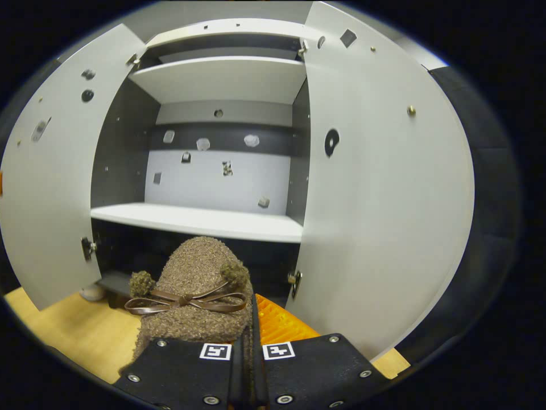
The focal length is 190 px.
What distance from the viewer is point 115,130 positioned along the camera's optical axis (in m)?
0.30

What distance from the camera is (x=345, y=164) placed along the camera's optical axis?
0.18 meters

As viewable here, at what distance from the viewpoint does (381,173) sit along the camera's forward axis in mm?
119

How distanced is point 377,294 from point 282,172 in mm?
525

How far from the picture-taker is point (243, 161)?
569 millimetres

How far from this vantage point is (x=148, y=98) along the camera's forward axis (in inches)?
15.89

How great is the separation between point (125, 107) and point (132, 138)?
12.1cm

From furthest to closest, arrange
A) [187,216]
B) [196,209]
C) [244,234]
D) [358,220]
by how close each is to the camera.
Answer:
1. [196,209]
2. [187,216]
3. [244,234]
4. [358,220]

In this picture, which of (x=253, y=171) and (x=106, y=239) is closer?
(x=106, y=239)

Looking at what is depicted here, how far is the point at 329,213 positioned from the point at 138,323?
53.2cm

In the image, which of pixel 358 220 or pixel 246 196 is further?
pixel 246 196

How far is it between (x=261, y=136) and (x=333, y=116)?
40.8cm

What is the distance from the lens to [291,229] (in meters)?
0.37

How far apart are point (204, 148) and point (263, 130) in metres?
0.21

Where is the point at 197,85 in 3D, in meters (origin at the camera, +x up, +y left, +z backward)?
(0.422, 0.210, -0.408)

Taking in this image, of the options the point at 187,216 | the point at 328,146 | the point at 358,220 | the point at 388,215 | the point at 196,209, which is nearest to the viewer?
the point at 388,215

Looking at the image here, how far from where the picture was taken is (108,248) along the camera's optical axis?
327 millimetres

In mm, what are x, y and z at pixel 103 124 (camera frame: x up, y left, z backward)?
(231, 391, -246)

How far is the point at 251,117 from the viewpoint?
21.83 inches

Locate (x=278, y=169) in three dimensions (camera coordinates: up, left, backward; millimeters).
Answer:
(132, -22, -586)

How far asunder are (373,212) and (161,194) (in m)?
0.61

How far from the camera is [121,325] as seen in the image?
0.24 meters

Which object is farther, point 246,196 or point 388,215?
point 246,196
